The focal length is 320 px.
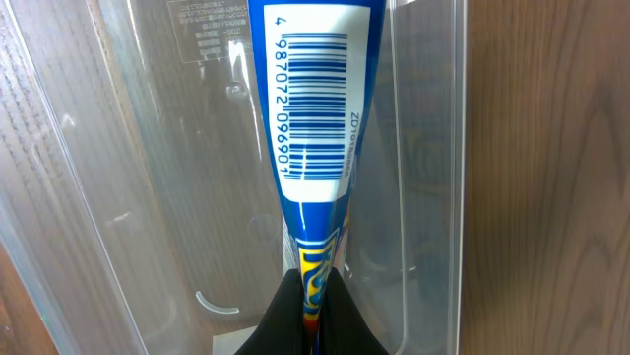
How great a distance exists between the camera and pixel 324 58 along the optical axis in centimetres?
6.4

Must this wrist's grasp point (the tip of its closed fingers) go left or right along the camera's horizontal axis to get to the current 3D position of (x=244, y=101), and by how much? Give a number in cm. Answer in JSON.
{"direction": "left", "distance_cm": 3.8}

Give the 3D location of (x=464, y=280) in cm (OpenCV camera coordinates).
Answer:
(12.6, 8.7, 26.4)

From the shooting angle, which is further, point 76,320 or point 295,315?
point 76,320

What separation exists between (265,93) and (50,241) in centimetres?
18.0

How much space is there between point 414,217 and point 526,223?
108 millimetres

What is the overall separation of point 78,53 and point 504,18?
0.250 metres

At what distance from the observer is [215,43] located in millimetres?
168

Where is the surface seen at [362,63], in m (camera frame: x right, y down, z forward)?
(0.011, -0.023, 0.067)

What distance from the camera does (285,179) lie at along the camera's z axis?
69mm

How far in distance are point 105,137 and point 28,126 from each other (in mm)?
34

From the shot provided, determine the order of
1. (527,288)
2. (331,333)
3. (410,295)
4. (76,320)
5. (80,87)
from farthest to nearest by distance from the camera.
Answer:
(527,288) > (410,295) > (76,320) > (80,87) > (331,333)

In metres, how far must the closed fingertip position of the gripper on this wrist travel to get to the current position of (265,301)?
0.139

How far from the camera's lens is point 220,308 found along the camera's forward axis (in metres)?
0.213

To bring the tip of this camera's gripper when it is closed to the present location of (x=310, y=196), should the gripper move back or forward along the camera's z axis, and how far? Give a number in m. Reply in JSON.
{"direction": "back", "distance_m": 0.026}

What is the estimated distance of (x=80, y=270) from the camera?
18.3 cm

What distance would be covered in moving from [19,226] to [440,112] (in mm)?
257

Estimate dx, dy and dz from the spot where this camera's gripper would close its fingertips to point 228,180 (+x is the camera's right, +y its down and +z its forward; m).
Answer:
(-0.049, -0.032, 0.096)

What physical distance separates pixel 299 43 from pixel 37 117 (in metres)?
0.164

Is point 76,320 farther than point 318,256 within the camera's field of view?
Yes

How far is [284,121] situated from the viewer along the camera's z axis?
6.7 centimetres

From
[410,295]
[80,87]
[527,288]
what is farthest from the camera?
[527,288]

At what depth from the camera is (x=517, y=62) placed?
0.219 m

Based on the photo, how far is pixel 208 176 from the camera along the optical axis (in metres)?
0.187

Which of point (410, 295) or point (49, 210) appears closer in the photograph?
point (49, 210)

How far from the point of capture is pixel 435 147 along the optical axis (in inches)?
8.69

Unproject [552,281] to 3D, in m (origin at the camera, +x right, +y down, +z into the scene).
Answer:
(0.223, 0.098, 0.293)
